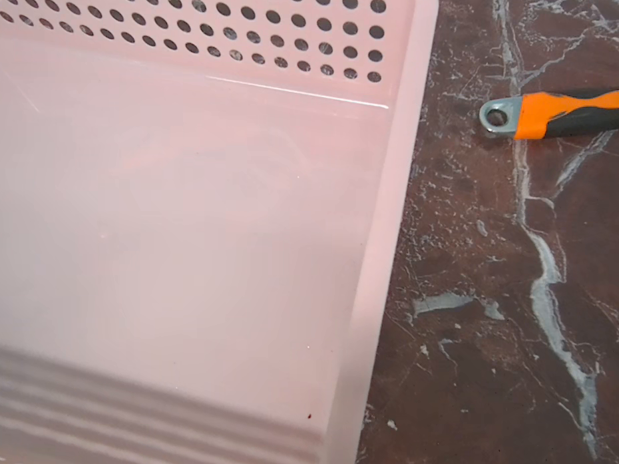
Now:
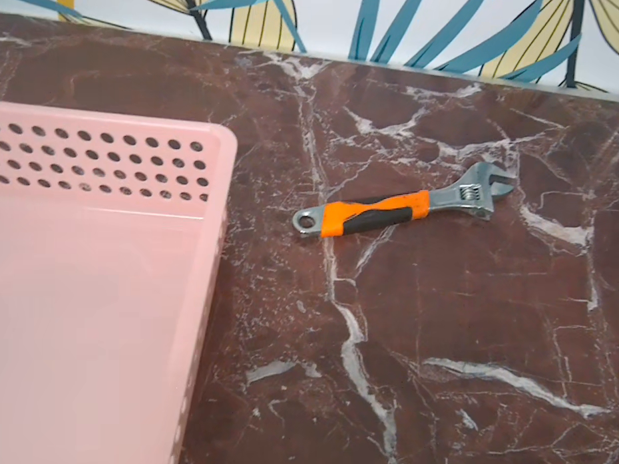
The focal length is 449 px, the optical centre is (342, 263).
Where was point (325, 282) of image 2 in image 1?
[514, 200]
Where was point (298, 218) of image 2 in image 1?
[486, 112]
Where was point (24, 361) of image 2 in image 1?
[178, 255]
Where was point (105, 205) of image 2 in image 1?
[256, 79]
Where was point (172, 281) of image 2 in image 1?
[330, 179]
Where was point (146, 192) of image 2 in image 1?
[305, 66]
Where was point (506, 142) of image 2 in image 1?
out of view
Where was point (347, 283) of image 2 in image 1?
[543, 204]
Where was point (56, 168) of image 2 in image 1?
[206, 30]
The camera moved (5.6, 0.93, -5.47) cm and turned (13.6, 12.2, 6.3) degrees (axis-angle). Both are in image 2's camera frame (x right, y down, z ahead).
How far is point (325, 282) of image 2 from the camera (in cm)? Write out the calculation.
In image 1: (514, 200)
Lens distortion: small
Corrected for the turn = (514, 200) rotated by (-13.6, -12.2, -6.3) degrees = (408, 296)
Parallax in x = 408 − 325 = 83 px
Pixels from centre = 408 − 342 = 66 px
Depth = (focal length × move right − pixels from centre × move ahead) ÷ parallax = (449 × 5.6 − 66 × (-5.47)) ÷ 83 = (2514.4 − (-361.02)) ÷ 83 = 2875.42 ÷ 83 = 34.6 cm
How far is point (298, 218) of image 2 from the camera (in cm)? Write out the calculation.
In image 1: (486, 112)
Lens distortion: small, but non-square pixels can throw off triangulation
Depth ≈ 35.8 cm
